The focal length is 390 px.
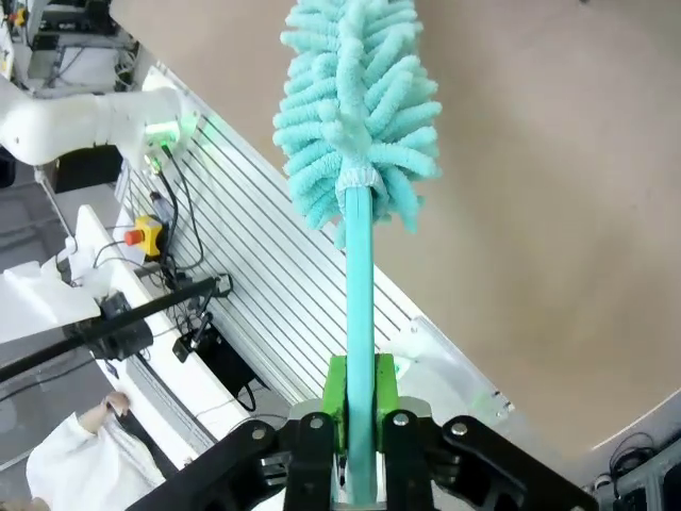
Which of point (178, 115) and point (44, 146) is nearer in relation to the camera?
point (44, 146)

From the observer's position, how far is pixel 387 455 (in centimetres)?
8.8

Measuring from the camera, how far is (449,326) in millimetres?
442

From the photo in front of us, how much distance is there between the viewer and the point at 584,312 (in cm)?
35.6

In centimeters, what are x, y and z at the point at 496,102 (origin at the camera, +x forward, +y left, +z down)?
(34.6, -16.0, -16.5)

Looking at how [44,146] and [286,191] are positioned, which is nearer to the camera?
[44,146]

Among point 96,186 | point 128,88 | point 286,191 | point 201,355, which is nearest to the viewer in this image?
point 286,191

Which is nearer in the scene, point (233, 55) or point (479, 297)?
point (479, 297)

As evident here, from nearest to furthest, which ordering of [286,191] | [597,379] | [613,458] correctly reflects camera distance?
[597,379]
[286,191]
[613,458]

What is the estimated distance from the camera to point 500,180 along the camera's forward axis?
0.368 m

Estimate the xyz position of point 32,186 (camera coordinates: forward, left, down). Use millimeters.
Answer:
(2958, 3123, -787)

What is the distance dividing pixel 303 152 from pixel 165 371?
2.997 feet

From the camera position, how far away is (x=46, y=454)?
105.9 centimetres

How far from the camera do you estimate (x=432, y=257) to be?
43.0 centimetres

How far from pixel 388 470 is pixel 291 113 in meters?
0.127

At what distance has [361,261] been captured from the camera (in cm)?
12.9

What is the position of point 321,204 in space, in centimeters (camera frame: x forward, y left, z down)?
(14.8, 0.7, -2.3)

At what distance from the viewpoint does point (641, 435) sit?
1095 millimetres

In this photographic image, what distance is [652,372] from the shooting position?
1.065 ft

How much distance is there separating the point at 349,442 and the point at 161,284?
36.93 inches

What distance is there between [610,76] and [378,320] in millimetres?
516

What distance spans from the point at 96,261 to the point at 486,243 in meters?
0.942

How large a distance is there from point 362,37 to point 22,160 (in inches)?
23.98
